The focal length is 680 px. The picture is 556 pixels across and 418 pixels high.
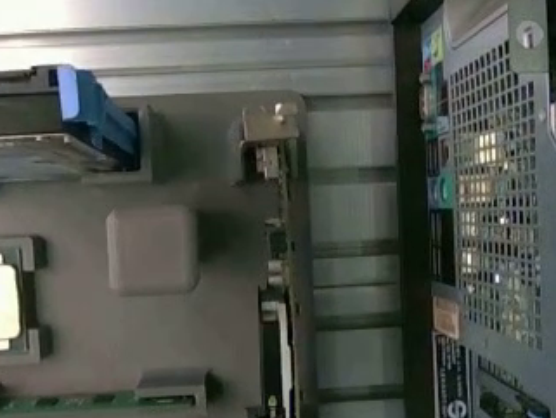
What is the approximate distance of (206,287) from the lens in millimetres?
362

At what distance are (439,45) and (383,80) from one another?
0.049 meters

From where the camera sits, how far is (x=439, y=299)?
0.346 m

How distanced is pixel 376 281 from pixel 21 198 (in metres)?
0.194

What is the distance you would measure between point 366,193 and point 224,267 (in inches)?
3.43

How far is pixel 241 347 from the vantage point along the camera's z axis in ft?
1.190

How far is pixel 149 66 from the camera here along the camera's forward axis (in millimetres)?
367

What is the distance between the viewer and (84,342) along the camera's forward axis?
355 millimetres

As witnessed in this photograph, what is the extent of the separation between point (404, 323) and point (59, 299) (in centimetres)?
18.3

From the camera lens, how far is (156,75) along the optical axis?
1.205 feet

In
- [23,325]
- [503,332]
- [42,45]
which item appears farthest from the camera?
[42,45]

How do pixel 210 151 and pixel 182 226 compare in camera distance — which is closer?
pixel 182 226

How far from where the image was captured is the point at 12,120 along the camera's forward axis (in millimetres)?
209

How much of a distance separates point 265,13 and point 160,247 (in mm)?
193

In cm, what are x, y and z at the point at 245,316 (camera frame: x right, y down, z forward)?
(-1.8, 5.8, 36.3)

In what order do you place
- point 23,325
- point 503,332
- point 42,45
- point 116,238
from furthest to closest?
1. point 42,45
2. point 23,325
3. point 503,332
4. point 116,238

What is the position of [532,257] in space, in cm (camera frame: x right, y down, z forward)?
(8.8, 1.7, 23.9)

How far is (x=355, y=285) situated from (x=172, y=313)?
10.1 cm

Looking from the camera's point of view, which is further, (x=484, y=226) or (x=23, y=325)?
(x=23, y=325)

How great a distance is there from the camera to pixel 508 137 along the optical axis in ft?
0.841

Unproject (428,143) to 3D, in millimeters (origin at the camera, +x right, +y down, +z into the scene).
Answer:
(77, -33, 352)

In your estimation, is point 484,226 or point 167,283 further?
point 484,226

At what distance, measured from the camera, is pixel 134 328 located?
35.8cm
